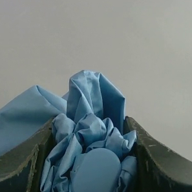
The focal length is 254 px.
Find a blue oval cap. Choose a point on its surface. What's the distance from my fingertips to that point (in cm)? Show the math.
Where the fingertips would meet: pixel (92, 124), depth ≈ 14.9 cm
Blue oval cap: pixel (95, 175), depth ≈ 9.1 cm
Ahead = object depth − fingertip depth = 9.1 − 14.9 = -5.8 cm
Right of the fingertips ≈ 0.2 cm
Down from the fingertips ≈ 1.1 cm
Straight-line distance = √(ahead² + right² + down²) = √((-5.8)² + 0.2² + 1.1²) = 5.9 cm
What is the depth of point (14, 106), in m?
0.159
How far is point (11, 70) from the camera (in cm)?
71.6
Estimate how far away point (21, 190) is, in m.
0.066
